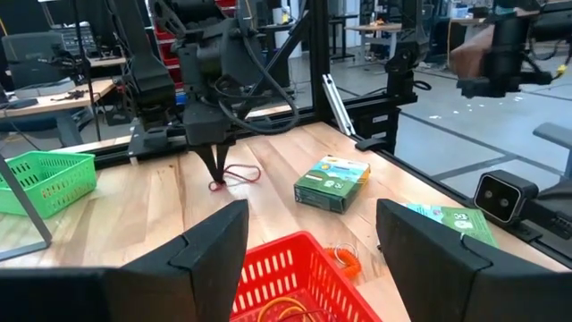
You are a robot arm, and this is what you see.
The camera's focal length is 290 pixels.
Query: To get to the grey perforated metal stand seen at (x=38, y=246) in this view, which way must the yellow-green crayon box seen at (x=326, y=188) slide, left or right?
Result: Left.
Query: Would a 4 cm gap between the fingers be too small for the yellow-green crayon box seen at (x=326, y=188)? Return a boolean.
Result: True
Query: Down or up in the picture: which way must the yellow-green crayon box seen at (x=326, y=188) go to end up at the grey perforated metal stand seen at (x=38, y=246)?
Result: Down.
